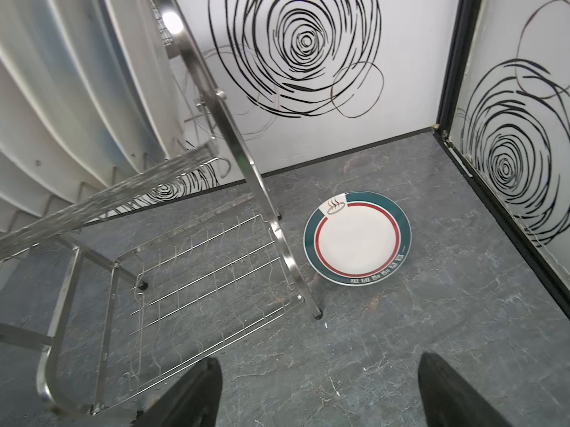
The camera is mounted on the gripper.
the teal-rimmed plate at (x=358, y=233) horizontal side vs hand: Right
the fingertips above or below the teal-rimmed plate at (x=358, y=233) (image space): Below
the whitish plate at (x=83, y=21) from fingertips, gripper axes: Left by 12.5 centimeters, then up by 11.8 centimeters, then forward by 10.8 centimeters
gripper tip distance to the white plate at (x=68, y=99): 19.7 centimeters
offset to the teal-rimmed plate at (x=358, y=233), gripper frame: Right by 8.2 centimeters, then down by 14.9 centimeters, then forward by 36.6 centimeters
